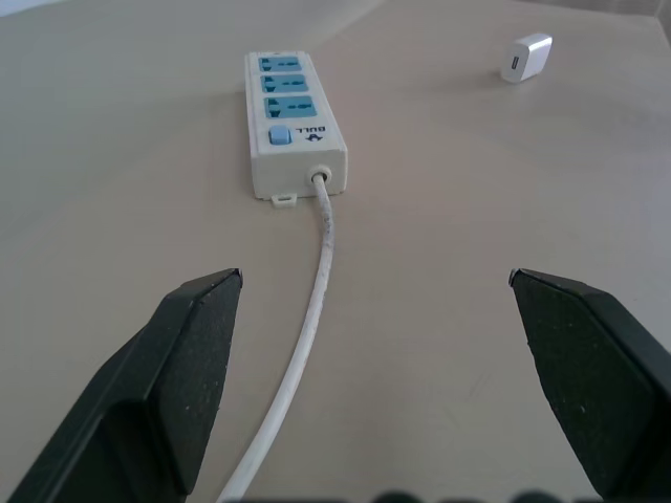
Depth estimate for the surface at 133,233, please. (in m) 0.221 metres
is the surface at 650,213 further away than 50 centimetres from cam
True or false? False
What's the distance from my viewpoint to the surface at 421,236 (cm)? 22.8 centimetres
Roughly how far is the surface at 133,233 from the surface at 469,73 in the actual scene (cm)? 34.2 centimetres
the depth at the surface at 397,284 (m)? 0.202 metres
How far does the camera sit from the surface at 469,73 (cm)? 40.1 centimetres
